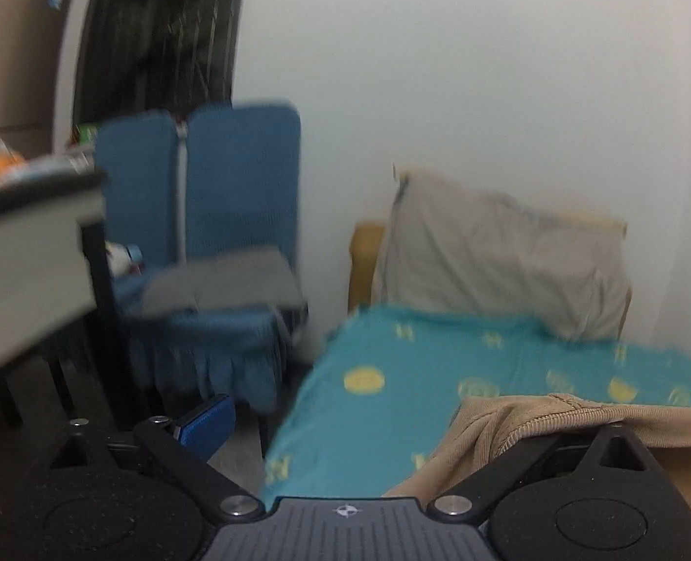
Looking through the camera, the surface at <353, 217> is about 103 centimetres away.
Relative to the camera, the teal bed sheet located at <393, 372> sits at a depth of 62 centimetres.
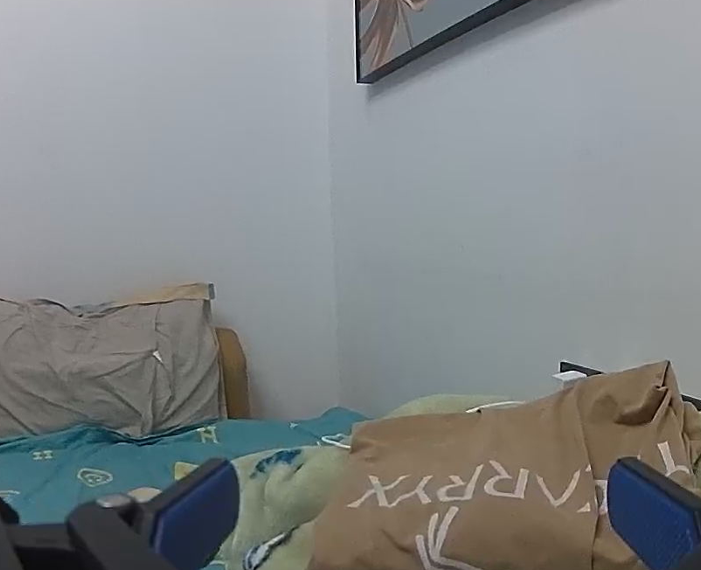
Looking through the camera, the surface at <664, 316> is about 67 centimetres away.
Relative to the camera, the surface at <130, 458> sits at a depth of 121 centimetres.
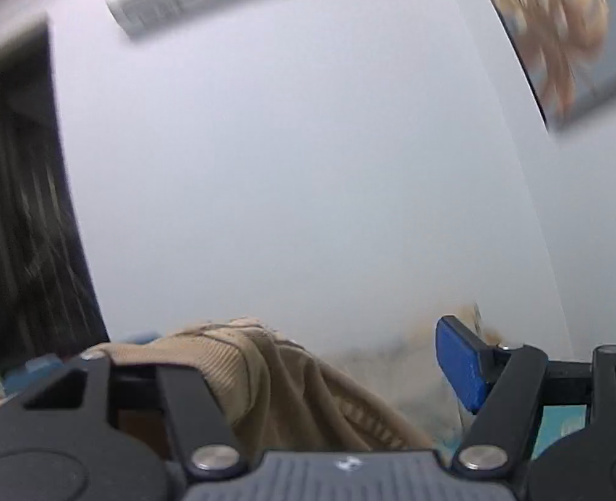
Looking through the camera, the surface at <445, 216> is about 143 centimetres away.
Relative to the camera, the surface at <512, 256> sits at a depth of 141 centimetres.
